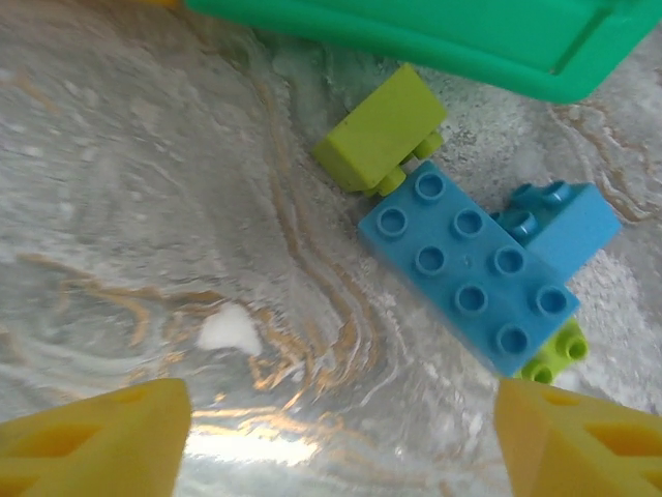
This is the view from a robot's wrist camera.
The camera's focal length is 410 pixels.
If the image were spun a whole turn in its own plane, would the lime brick at (380, 140) lie to the left or right of the small blue brick at (568, 222)?
Left.
Suppose a tracker confused the two and placed the lime brick at (380, 140) at the small blue brick at (568, 222)'s location. In the image, is its error toward the left or right?
Right.
